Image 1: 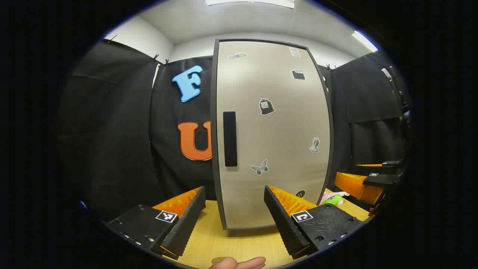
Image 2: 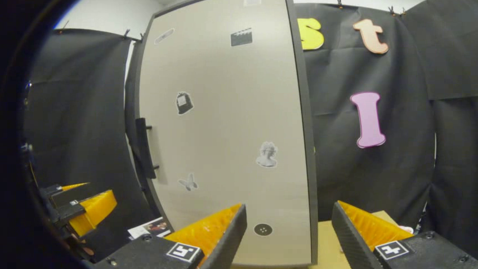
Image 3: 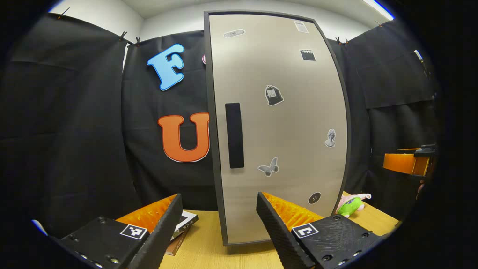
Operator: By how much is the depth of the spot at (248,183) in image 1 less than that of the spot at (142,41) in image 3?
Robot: 15.7 in
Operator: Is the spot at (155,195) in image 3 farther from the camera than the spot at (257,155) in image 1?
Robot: Yes
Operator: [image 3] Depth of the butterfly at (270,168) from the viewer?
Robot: ~12.7 in
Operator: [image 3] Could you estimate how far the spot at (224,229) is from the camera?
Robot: ~13.1 in
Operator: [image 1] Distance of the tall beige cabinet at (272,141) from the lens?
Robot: ~11.8 in
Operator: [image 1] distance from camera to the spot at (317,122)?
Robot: ~12.0 in
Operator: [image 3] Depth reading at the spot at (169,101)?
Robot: ~29.4 in
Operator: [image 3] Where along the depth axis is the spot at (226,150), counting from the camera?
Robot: ~12.3 in
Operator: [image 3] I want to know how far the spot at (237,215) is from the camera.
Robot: ~12.9 in
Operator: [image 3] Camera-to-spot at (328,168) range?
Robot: ~13.4 in
